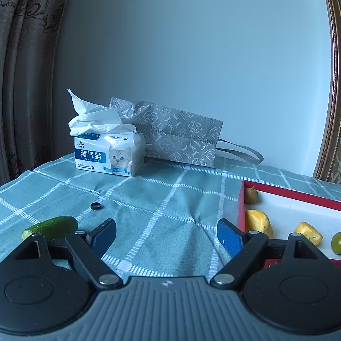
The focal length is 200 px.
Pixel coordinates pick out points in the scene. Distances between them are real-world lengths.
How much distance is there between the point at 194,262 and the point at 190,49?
739 millimetres

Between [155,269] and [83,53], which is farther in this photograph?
[83,53]

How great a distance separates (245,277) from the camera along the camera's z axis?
0.203 feet

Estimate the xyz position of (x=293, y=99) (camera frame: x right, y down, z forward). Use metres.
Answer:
(0.475, -0.275, 0.615)

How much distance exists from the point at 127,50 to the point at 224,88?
1.437 feet

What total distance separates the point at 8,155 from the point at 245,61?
3.330ft

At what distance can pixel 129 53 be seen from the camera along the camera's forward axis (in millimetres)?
714

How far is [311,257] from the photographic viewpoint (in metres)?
0.066

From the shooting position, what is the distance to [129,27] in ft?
2.216

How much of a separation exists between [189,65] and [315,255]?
761 mm

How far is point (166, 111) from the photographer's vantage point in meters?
0.458

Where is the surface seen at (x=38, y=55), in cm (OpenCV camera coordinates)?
(-59.7, -53.1, 62.4)

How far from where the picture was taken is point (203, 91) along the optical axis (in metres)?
0.701

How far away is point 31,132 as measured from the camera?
2.281 feet

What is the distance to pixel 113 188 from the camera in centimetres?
32.0

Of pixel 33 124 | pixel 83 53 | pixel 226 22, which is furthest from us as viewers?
pixel 83 53

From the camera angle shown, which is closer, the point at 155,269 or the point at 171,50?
the point at 155,269
